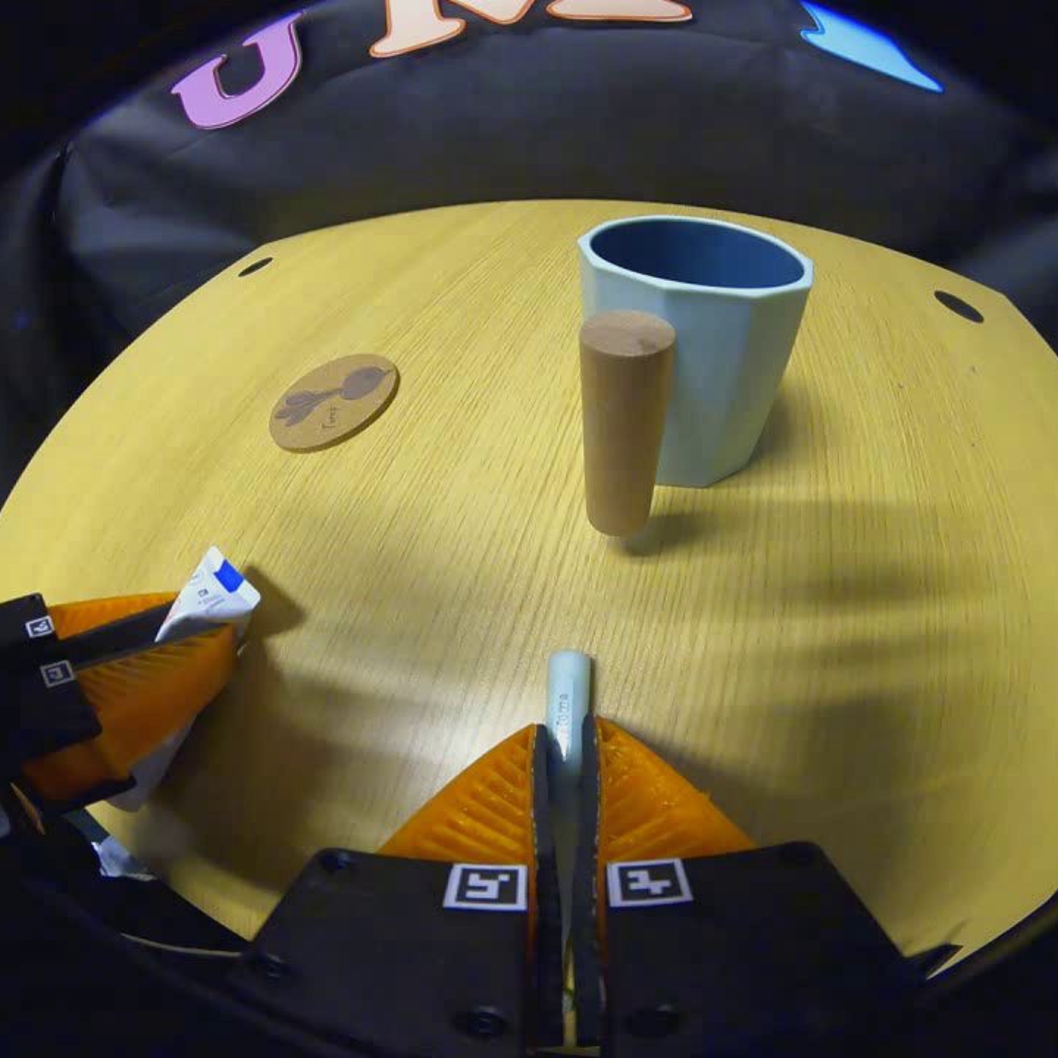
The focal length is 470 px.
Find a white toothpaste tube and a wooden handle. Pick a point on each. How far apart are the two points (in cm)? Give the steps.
White toothpaste tube: pixel (218, 600), depth: about 15.6 cm
Wooden handle: pixel (629, 340), depth: about 9.8 cm
Difference across the image: about 17.7 cm
Depth difference = 15.6 - 9.8 = 5.8 cm
Straight-line distance = sqrt(difference across the image^2 + depth difference^2) = sqrt(17.7^2 + 5.8^2) = 18.6 cm
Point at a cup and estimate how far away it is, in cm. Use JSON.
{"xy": [688, 269], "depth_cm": 16.2}
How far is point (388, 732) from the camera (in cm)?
15.2
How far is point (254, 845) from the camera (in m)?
0.126
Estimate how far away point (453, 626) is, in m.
0.172
